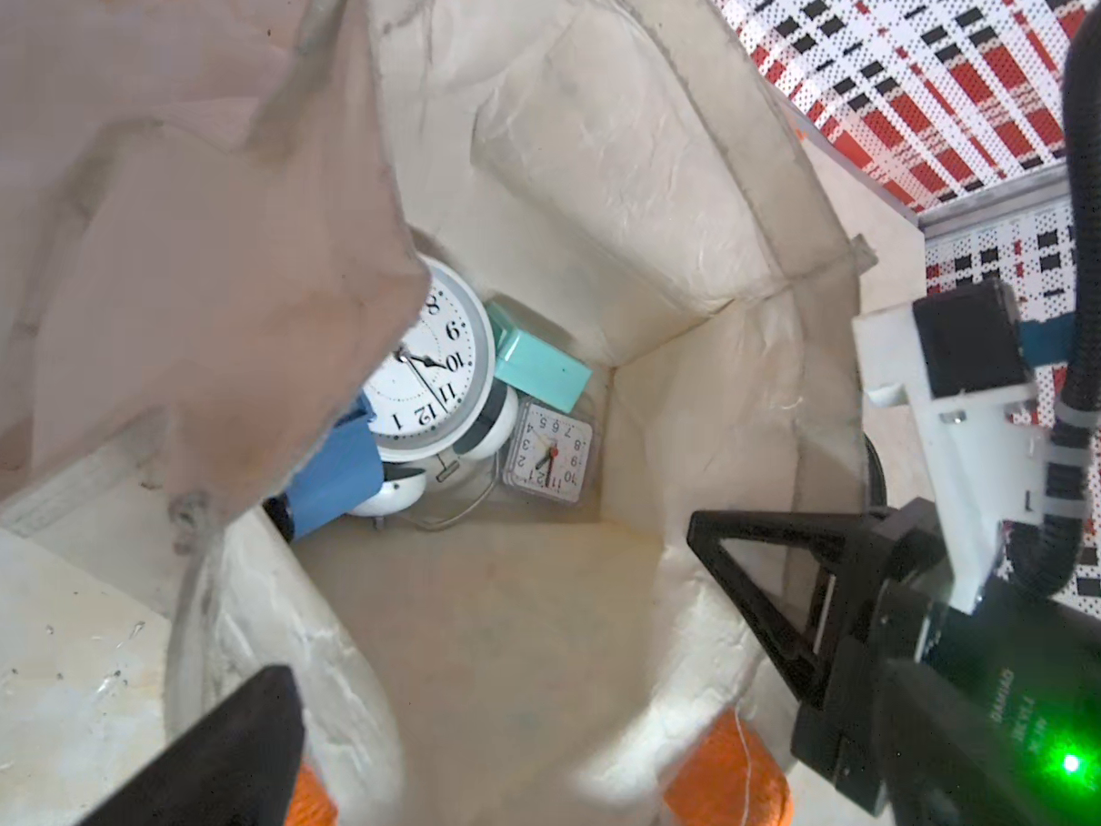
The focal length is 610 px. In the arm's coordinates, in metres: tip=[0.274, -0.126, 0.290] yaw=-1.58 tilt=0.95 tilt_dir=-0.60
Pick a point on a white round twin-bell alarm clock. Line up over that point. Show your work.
White round twin-bell alarm clock: at (434, 379)
Going straight down, the gripper lands at: (249, 586)
Error right in the image ≈ 0.067 m
Error up in the image ≈ 0.099 m
Image right, in the arm's axes = (cos(yaw), sin(yaw)) = (cos(-1.58), sin(-1.58)) = (-0.009, -1.000)
Image up, in the arm's axes = (-sin(yaw), cos(yaw)) = (1.000, -0.009)
Move = error right · image right + error up · image up = 0.067 · (-0.009, -1.000) + 0.099 · (1.000, -0.009) = (0.098, -0.068) m
Target = tip + move = (0.274, -0.126) + (0.098, -0.068) = (0.372, -0.194) m
Length of the move = √(0.098² + (-0.068)²) = 0.119 m
Lined up before moving (within 0.02 m)? 0.119 ≥ 0.02, so no
